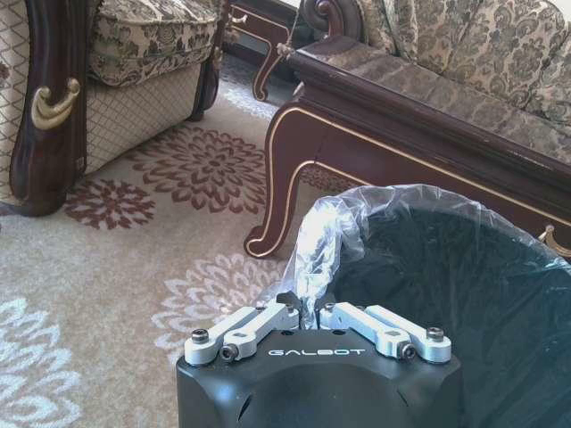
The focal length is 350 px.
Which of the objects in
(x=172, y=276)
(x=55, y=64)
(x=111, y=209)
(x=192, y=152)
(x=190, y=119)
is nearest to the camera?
(x=55, y=64)

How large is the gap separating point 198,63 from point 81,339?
89.0 centimetres

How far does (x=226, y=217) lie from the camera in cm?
99.5

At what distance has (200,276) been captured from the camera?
792 mm

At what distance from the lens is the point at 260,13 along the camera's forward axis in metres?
1.67

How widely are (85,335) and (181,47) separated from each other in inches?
28.66

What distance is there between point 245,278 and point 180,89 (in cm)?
69.6

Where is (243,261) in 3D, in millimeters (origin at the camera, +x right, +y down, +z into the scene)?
(-107, 104, 879)

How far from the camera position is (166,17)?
0.83 metres

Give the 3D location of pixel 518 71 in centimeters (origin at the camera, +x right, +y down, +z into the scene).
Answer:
(130.9, -83.6, 195.3)

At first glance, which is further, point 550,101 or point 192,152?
point 550,101

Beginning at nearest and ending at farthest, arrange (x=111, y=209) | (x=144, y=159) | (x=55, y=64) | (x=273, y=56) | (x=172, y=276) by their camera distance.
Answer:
(x=55, y=64) < (x=172, y=276) < (x=111, y=209) < (x=144, y=159) < (x=273, y=56)

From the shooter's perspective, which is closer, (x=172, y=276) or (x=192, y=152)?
(x=172, y=276)

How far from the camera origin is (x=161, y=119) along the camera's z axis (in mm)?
1115

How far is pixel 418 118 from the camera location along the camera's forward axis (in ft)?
2.04

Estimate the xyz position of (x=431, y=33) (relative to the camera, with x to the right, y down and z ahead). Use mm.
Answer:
(810, -1043, 1939)

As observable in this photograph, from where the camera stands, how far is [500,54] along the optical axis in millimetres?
1939

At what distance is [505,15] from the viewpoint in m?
1.88

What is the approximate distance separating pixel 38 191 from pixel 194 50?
22.21 inches

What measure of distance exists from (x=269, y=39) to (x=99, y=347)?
62.95 inches

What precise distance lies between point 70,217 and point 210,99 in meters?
0.78

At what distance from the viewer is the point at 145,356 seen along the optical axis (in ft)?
2.00

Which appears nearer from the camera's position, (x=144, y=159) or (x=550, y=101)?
(x=144, y=159)
